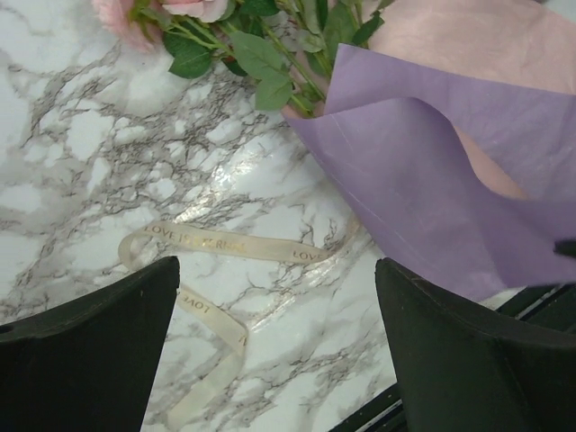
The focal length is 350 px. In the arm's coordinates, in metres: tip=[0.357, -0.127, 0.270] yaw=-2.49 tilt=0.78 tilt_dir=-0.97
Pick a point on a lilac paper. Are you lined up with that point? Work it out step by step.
Lilac paper: pixel (392, 153)
Going straight down, the gripper lands at: (272, 215)
Offset right in the picture ≈ 0.115 m
Offset up in the picture ≈ 0.065 m
Picture right, in the arm's axes = (cos(yaw), sin(yaw)) = (cos(-2.49), sin(-2.49)) = (-0.795, -0.606)
Picture up, in the arm's axes = (-sin(yaw), cos(yaw)) = (0.606, -0.795)
Move = offset right × picture right + offset up × picture up = 0.115 × (-0.795, -0.606) + 0.065 × (0.606, -0.795) = (-0.052, -0.121) m
Target = tip + move = (0.357, -0.127) + (-0.052, -0.121) = (0.305, -0.248) m
Length of the move = √((-0.052)² + (-0.121)²) = 0.132 m
Lined up (within 0.02 m)? 0.132 ≥ 0.02, so no
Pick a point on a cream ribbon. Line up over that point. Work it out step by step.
Cream ribbon: pixel (184, 236)
Going straight down, the gripper lands at: (272, 215)
Offset right in the picture ≈ -0.098 m
Offset up in the picture ≈ -0.022 m
Picture right, in the arm's axes = (cos(yaw), sin(yaw)) = (cos(-2.49), sin(-2.49)) = (-0.795, -0.606)
Picture up, in the arm's axes = (-sin(yaw), cos(yaw)) = (0.606, -0.795)
Move = offset right × picture right + offset up × picture up = -0.098 × (-0.795, -0.606) + (-0.022) × (0.606, -0.795) = (0.065, 0.077) m
Target = tip + move = (0.357, -0.127) + (0.065, 0.077) = (0.422, -0.050) m
Length of the move = √(0.065² + 0.077²) = 0.101 m
Lined up already (within 0.02 m)? 0.101 ≥ 0.02, so no
